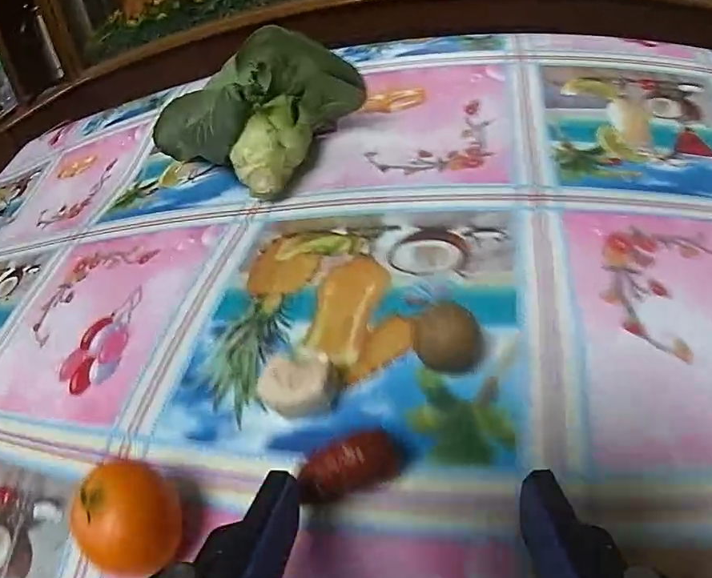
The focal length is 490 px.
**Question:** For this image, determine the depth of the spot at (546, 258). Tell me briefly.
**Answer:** 0.188 m.

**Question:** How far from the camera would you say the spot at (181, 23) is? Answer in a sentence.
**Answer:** I'd say 1.076 m.

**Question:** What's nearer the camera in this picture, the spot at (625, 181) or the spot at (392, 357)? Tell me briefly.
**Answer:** The spot at (392, 357), I think.

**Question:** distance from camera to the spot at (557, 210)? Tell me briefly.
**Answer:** Around 0.210 m.

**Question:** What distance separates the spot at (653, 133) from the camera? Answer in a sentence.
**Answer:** It's 0.245 m away.

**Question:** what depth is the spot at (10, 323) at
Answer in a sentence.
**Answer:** It's about 0.248 m away.

